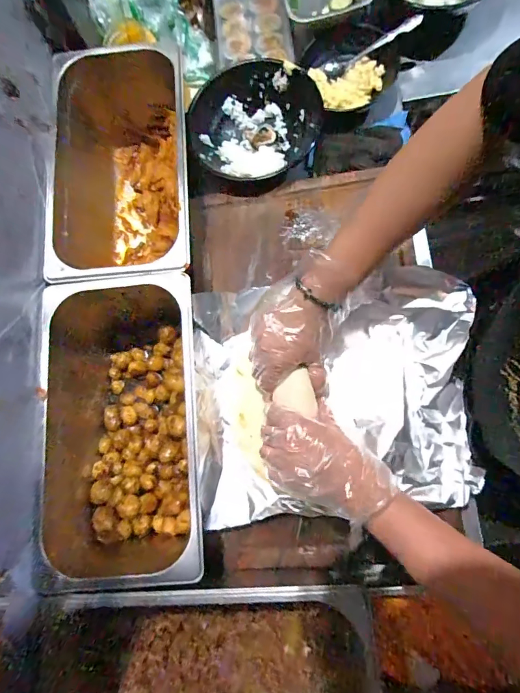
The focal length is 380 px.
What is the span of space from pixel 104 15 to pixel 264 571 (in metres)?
0.76

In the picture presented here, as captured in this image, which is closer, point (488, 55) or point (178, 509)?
point (178, 509)

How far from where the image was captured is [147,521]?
477 mm

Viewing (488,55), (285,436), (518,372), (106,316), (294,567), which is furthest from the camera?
(488,55)

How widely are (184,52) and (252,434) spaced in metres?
0.62

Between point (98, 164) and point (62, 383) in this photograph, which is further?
point (98, 164)

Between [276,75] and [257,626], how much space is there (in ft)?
2.40

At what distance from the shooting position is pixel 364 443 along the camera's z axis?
456 millimetres

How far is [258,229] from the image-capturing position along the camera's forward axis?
540mm

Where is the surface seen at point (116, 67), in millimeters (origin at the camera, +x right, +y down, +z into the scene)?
(-195, -377, 518)

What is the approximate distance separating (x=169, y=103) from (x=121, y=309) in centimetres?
31.9

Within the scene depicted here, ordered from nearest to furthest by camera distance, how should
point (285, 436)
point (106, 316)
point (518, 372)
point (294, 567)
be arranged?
point (518, 372) < point (285, 436) < point (294, 567) < point (106, 316)

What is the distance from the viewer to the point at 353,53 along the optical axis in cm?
60.9

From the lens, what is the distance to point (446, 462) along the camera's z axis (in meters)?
0.45

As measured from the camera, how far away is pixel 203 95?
57.8 centimetres

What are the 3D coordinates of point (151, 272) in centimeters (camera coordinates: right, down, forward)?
(-12.5, -8.5, 43.8)

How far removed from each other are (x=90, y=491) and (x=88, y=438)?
0.07 metres

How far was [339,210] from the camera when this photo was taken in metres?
0.53

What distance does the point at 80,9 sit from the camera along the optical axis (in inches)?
19.72

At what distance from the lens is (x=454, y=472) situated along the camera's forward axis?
1.455 ft

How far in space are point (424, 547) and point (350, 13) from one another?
0.70 metres

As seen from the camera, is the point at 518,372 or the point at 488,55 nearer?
the point at 518,372

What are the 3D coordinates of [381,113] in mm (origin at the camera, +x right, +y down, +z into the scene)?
(184, -351, 576)
